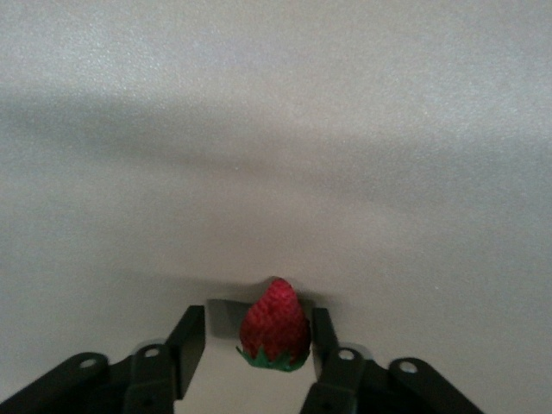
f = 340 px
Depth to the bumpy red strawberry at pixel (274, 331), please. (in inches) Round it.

5 inches

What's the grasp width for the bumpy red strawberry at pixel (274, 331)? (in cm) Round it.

3 centimeters

